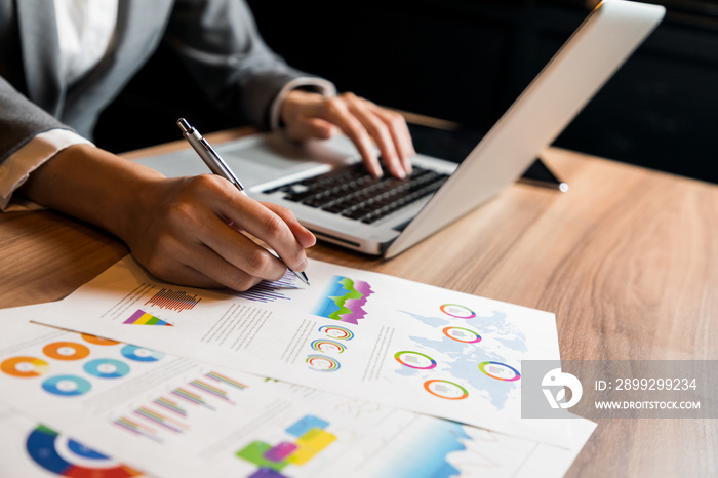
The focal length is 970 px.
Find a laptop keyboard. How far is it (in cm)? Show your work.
Location: (362, 192)
Endpoints: (264, 192), (444, 182)
Apparent size = √((444 − 264)² + (192 − 182)²) = 180 px
Physical size ≈ 13.4 cm
Distance = focal length × physical size / apparent size = 970 × 13.4 / 180 = 72.2 cm
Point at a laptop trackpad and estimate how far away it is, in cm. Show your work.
Location: (281, 157)
Endpoints: (226, 161), (355, 151)
Apparent size = √((355 − 226)² + (161 − 151)²) = 129 px
Physical size ≈ 10.8 cm
Distance = focal length × physical size / apparent size = 970 × 10.8 / 129 = 81.2 cm
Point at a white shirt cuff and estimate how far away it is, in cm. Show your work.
Location: (292, 86)
Endpoints: (270, 112), (326, 80)
Apparent size = √((326 − 270)² + (112 − 80)²) = 64 px
Physical size ≈ 6.2 cm
Distance = focal length × physical size / apparent size = 970 × 6.2 / 64 = 94.0 cm
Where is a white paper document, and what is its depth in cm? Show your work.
Location: (337, 340)
Endpoints: (38, 315), (559, 356)
Apparent size = √((559 − 38)² + (356 − 315)²) = 523 px
Physical size ≈ 29.1 cm
Distance = focal length × physical size / apparent size = 970 × 29.1 / 523 = 54.0 cm
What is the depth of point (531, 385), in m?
0.526
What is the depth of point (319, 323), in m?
0.553
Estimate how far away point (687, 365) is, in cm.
57.4
